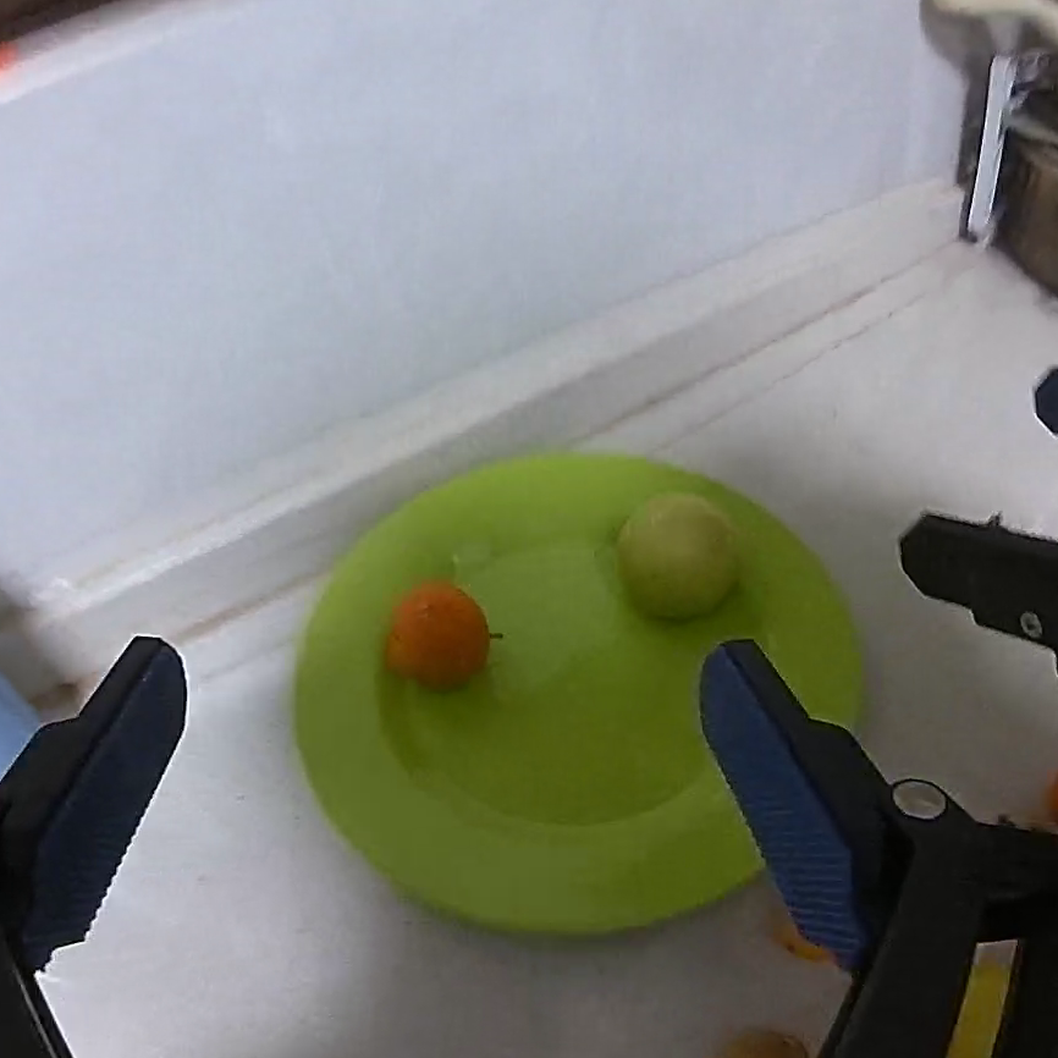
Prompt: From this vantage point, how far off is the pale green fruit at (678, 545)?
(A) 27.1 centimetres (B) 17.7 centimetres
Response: A

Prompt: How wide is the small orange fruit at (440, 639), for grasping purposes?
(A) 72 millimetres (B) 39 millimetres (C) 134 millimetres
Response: B

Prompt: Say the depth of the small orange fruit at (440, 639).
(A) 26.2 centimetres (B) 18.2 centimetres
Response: A

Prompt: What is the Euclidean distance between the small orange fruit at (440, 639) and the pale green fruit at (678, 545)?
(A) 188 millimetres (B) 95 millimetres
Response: B

